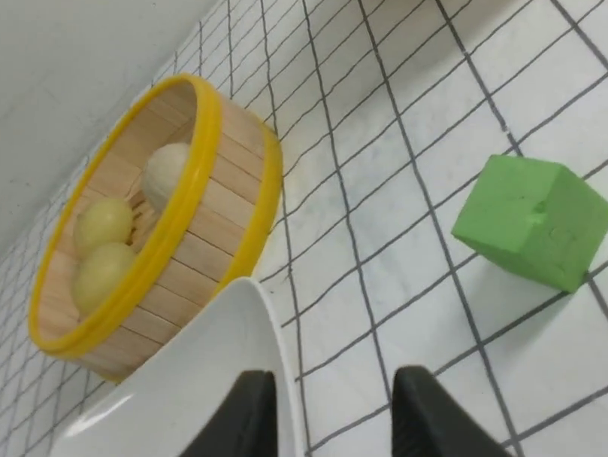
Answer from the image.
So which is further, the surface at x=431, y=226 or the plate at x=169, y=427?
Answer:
plate at x=169, y=427
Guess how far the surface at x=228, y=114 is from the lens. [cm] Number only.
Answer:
45.7
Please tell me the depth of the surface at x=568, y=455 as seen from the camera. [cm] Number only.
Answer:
21.7
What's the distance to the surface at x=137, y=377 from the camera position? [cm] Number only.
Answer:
43.6
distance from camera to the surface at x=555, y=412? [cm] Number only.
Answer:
22.7
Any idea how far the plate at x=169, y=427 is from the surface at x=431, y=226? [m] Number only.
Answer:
0.200
